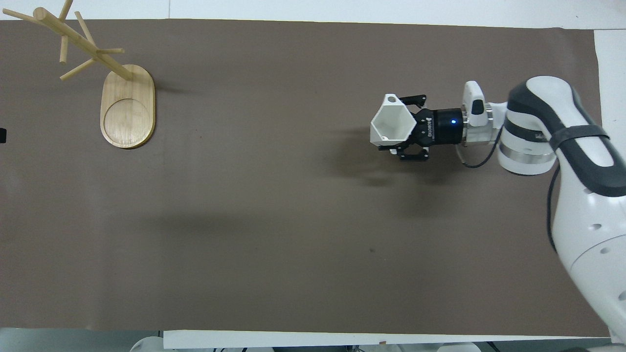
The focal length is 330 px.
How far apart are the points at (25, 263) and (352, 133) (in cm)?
88.5
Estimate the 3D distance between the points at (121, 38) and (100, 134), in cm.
26.3
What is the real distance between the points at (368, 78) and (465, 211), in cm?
42.3
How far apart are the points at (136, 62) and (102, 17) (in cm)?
15.9
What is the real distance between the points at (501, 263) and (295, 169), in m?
0.570
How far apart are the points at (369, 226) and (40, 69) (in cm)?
95.5
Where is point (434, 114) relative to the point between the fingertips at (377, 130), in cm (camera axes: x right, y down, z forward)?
11.2, -3.1, -3.3
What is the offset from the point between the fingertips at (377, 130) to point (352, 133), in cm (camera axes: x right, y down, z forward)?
-4.0, -1.1, 13.0
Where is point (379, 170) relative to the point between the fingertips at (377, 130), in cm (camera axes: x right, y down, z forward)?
2.6, 8.7, 11.7
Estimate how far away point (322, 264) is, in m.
0.839
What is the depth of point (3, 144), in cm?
85.1
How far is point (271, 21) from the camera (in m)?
0.887
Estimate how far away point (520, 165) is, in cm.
59.7
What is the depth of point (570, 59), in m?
0.879
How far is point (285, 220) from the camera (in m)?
0.843
